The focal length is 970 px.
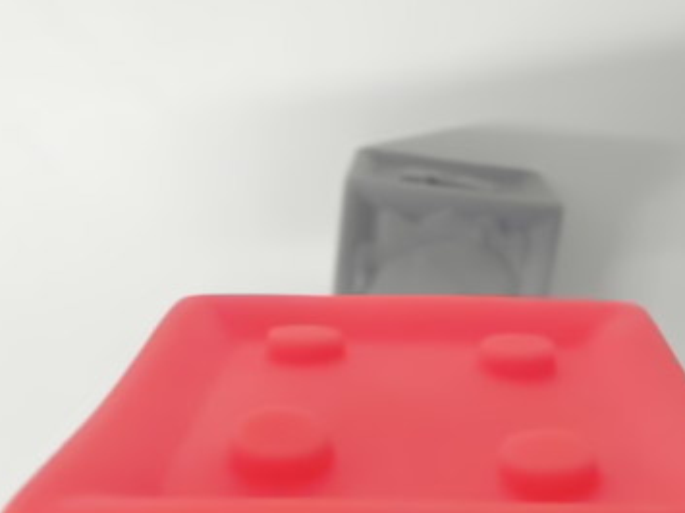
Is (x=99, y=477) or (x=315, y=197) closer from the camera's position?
(x=99, y=477)

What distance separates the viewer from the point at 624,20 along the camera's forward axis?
0.28 meters

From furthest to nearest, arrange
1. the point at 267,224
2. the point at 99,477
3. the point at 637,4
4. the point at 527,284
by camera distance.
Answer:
1. the point at 267,224
2. the point at 637,4
3. the point at 527,284
4. the point at 99,477

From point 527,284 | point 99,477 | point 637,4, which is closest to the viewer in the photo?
point 99,477

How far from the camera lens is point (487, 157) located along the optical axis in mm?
287

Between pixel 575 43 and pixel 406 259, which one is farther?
pixel 575 43

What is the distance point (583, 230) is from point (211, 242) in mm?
112

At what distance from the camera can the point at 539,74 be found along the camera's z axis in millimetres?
281

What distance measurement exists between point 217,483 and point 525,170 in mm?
227

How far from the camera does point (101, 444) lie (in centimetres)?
7.7

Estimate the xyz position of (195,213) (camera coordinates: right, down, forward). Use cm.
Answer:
(-4.4, -1.3, 29.8)

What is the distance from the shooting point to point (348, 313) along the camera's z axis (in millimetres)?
101

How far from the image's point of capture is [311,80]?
0.29 meters

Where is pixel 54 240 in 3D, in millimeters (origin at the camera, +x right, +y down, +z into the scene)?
(-86, -5, 303)

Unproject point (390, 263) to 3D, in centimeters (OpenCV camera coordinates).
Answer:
(1.2, 0.2, 24.4)

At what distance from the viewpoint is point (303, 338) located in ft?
0.31

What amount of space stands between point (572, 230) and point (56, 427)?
0.569ft

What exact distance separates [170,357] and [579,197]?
0.708ft

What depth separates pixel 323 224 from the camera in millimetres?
296

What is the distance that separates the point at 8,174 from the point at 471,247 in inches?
5.66

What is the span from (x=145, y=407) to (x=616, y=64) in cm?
22.8

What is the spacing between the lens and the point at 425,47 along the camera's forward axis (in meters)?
0.28

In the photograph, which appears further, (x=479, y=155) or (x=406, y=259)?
(x=479, y=155)
